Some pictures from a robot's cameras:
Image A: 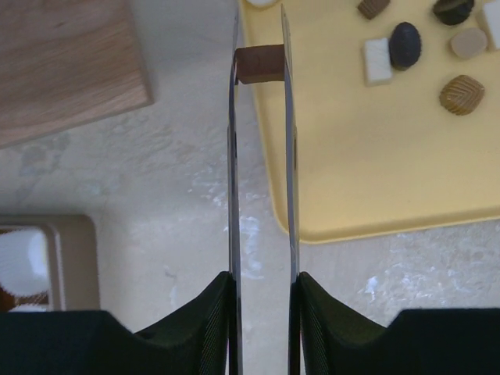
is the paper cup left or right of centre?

left

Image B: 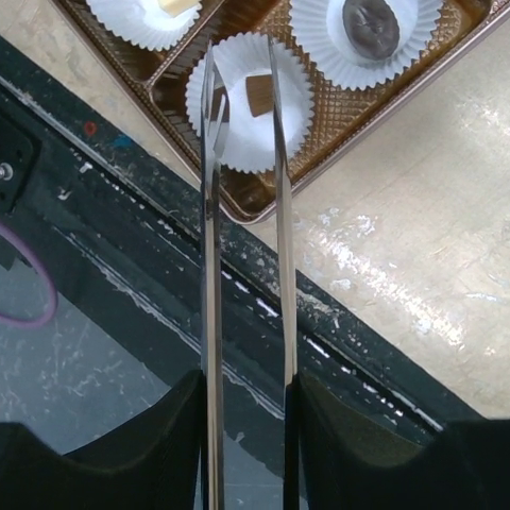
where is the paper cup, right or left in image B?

right

